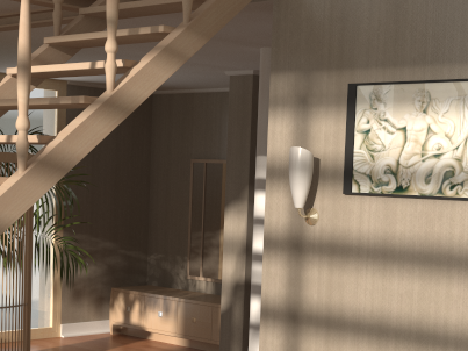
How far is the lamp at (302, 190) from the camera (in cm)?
467.4
